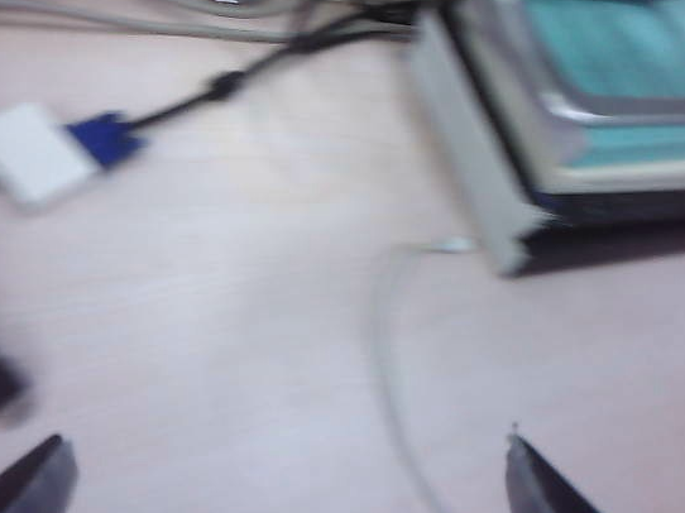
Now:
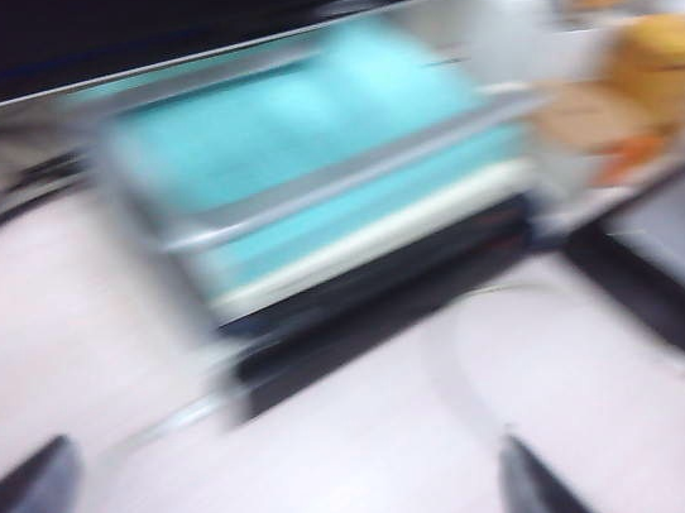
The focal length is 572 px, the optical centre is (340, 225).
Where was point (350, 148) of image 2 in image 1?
[684, 91]
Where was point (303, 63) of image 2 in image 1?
[648, 2]
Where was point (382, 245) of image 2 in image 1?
[666, 183]
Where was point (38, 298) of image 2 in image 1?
[369, 111]
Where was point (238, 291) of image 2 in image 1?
[575, 169]
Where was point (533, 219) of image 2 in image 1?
out of view
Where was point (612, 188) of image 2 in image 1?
out of view
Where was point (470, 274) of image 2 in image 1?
out of view
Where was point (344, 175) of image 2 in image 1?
[682, 111]
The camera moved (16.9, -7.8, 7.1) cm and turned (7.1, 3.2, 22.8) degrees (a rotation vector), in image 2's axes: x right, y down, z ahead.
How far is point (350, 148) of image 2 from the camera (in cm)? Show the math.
Same point in image 1: (684, 91)
Lens distortion: small
With the camera's turn undone = (684, 91) rotated by (-7.1, -3.2, -22.8) degrees = (572, 57)
Shift in x = 572 - 350 = 222 px
Pixels from centre = 572 - 340 = 232 px
Depth = (focal length × move right - pixels from centre × move ahead) / shift = (572 × 16.9 - 232 × 7.1) / 222 = (9666.8 - 1647.2) / 222 = 8019.6 / 222 = 36.1 cm
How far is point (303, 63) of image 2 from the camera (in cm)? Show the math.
Same point in image 1: (648, 2)
Lens distortion: small
With the camera's turn undone = (648, 2) rotated by (-7.1, -3.2, -22.8) degrees = (507, -4)
Shift in x = 507 - 303 = 204 px
Pixels from centre = 507 - 340 = 167 px
Depth = (focal length × move right - pixels from centre × move ahead) / shift = (572 × 16.9 - 167 × 7.1) / 204 = (9666.8 - 1185.7) / 204 = 8481.1 / 204 = 41.6 cm
